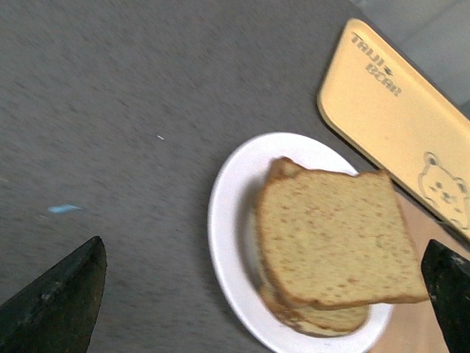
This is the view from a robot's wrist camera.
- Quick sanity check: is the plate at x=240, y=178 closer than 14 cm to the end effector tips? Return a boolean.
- false
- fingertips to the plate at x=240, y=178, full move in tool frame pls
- right by 0.2 cm; down by 8.9 cm; forward by 20.0 cm
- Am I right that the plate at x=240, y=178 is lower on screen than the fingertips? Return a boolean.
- false
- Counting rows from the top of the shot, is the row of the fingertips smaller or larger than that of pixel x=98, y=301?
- smaller
